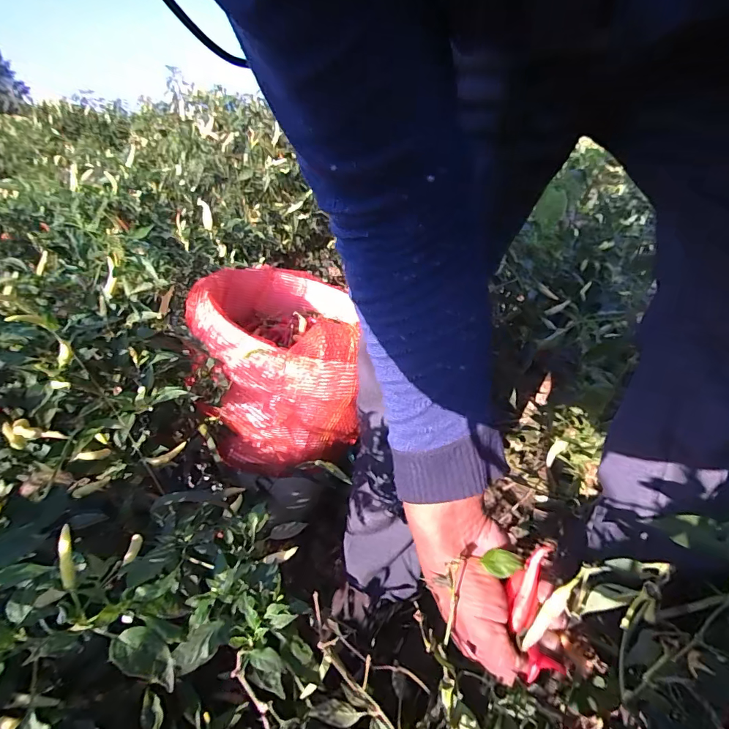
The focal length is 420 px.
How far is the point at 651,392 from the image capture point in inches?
13.55

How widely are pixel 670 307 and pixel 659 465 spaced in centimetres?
12.6

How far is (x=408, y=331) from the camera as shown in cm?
28.6

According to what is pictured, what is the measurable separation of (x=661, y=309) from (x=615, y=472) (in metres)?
0.14

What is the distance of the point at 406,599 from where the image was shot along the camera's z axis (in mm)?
625

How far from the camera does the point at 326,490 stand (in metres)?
0.81

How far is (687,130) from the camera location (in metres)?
0.31

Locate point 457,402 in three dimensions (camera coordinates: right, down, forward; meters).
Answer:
(0.067, 0.027, 0.306)

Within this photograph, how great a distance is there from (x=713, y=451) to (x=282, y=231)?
1.00 metres

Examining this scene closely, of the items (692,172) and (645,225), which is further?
(645,225)

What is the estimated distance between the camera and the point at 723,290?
300 millimetres

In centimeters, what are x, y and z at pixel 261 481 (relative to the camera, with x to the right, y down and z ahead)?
(-15.6, 17.7, 64.3)

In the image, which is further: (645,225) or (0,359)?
(645,225)

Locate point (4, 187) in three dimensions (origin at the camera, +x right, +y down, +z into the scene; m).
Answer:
(-0.642, -0.317, 0.751)

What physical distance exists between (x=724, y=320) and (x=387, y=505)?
44.2cm

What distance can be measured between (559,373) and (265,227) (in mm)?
717

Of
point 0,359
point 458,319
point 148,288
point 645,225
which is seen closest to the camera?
point 458,319

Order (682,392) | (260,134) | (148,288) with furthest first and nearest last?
(260,134) > (148,288) > (682,392)

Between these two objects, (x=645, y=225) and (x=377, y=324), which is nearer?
(x=377, y=324)

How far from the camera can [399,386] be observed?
0.990 feet

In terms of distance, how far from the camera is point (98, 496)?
1.432 feet

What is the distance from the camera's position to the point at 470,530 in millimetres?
327

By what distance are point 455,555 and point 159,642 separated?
201 millimetres
